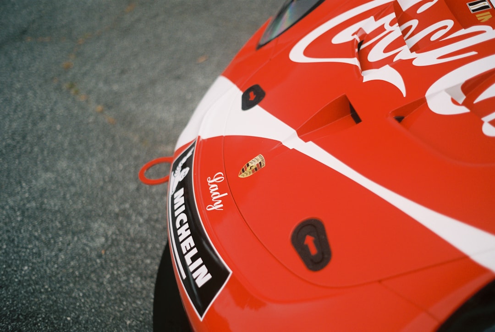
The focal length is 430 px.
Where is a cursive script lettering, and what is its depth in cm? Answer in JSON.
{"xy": [216, 191], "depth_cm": 95.3}
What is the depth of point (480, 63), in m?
0.889
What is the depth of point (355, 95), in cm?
93.9
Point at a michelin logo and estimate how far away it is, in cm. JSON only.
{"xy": [193, 240], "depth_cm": 91.6}
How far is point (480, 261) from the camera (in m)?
0.740
